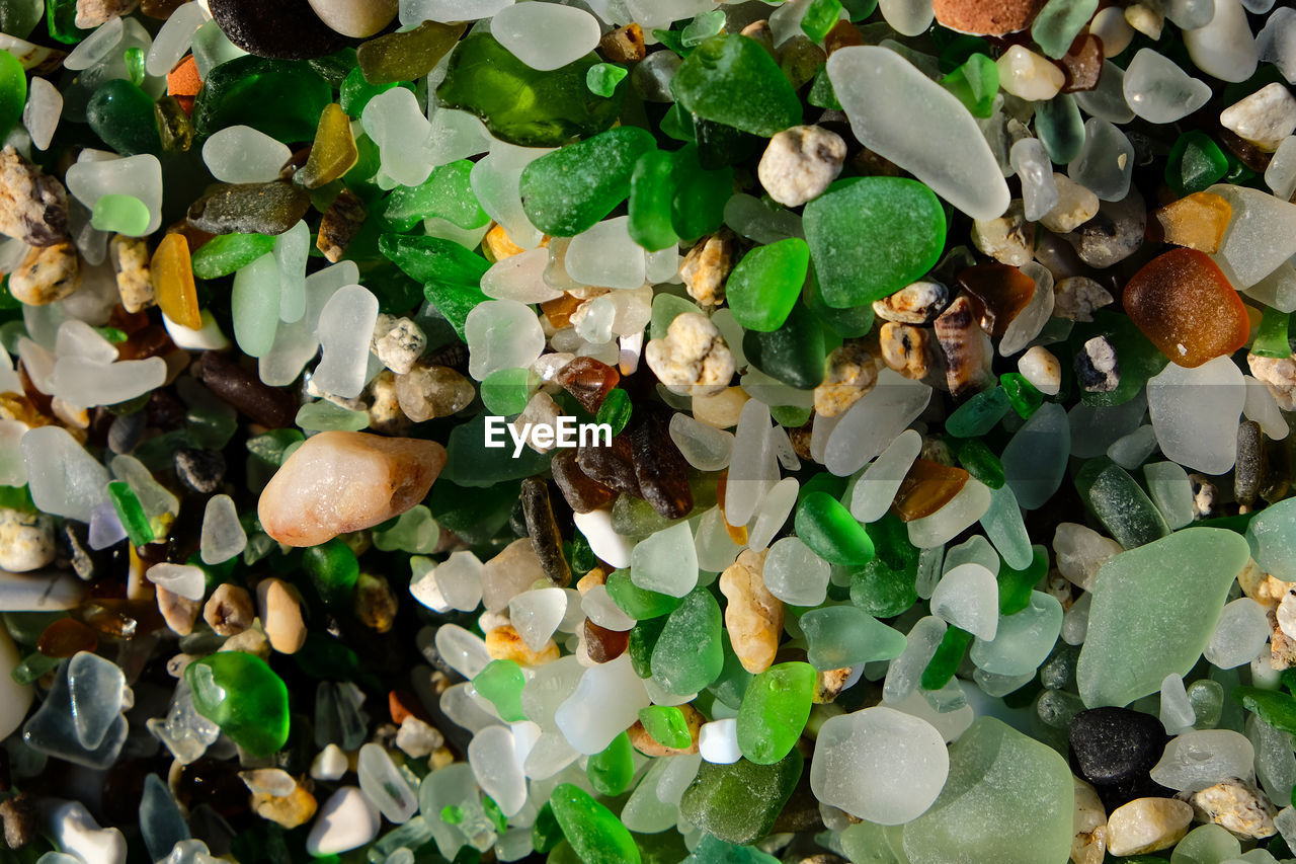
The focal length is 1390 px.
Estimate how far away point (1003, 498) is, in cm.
13.8
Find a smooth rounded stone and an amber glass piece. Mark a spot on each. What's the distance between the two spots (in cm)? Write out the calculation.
Smooth rounded stone: at (346, 485), depth ≈ 14.8 cm
Amber glass piece: at (1186, 308), depth ≈ 13.2 cm
Gap in the image plane ≈ 8.5 cm
Depth gap = 14.8 - 13.2 = 1.6 cm
Distance = sqrt(gap in the image plane^2 + depth gap^2) = sqrt(8.5^2 + 1.6^2) = 8.6 cm
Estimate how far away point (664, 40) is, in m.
0.137
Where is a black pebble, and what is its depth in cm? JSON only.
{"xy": [1119, 753], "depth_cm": 13.9}
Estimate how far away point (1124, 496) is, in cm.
13.9
